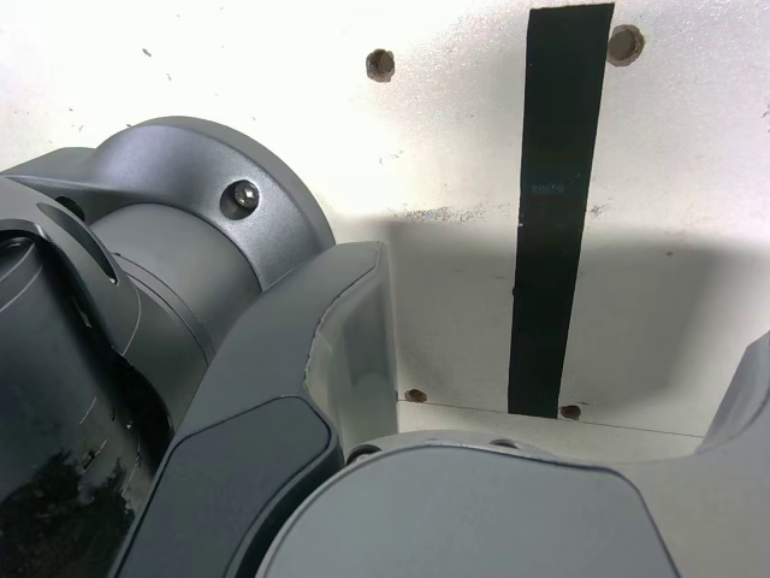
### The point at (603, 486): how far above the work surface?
0.108 meters

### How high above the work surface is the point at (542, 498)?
0.111 meters

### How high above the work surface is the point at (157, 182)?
0.022 meters

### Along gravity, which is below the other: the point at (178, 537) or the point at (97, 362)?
the point at (97, 362)

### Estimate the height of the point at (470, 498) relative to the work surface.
0.112 meters

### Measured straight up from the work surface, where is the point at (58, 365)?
0.092 meters

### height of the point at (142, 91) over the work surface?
0.000 meters

